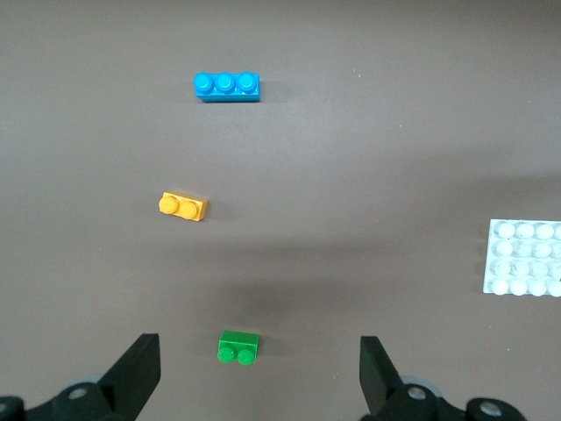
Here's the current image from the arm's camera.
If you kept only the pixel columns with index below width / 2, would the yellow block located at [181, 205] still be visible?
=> yes
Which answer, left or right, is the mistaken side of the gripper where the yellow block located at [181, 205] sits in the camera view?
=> right
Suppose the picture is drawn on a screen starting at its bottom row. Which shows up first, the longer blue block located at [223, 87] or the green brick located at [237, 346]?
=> the green brick
